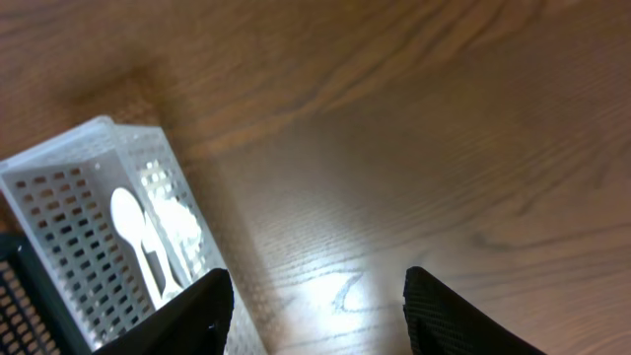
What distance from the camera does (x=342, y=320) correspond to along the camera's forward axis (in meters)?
0.37

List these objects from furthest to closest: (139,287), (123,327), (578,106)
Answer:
(139,287), (123,327), (578,106)

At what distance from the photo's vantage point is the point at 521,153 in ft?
1.05

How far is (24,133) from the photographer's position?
0.37 metres

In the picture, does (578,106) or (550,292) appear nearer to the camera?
(578,106)

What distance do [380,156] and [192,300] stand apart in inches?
11.17

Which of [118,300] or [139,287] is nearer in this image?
[118,300]

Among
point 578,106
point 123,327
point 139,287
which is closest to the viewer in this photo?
point 578,106

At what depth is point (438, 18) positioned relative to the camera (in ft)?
1.00

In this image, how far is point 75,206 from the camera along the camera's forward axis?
0.33 metres

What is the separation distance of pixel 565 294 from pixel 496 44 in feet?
0.90

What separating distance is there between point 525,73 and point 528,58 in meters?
0.01

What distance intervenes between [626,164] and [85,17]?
574 mm

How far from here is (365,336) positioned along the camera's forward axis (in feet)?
1.22

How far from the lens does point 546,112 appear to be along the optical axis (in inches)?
12.28

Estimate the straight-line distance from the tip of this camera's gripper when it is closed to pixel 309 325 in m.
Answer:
0.32

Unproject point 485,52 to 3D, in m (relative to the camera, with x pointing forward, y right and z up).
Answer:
(0.307, 0.168, 0.119)

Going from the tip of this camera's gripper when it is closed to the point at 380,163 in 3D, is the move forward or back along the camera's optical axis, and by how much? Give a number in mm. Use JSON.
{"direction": "forward", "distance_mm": 241}

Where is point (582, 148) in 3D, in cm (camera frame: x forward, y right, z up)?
(31.5, 26.8, 2.7)

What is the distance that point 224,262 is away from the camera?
36.9cm

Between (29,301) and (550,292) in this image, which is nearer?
(550,292)

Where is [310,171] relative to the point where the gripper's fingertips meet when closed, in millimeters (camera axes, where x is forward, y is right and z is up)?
(249, -2, 40)

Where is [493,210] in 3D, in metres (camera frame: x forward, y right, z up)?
(0.333, 0.190, -0.036)

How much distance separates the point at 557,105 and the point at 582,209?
111 millimetres

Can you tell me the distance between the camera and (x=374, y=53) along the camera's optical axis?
317 mm

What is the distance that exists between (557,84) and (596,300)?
0.23m

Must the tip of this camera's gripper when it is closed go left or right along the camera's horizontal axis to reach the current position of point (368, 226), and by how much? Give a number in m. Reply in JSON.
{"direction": "right", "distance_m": 0.061}
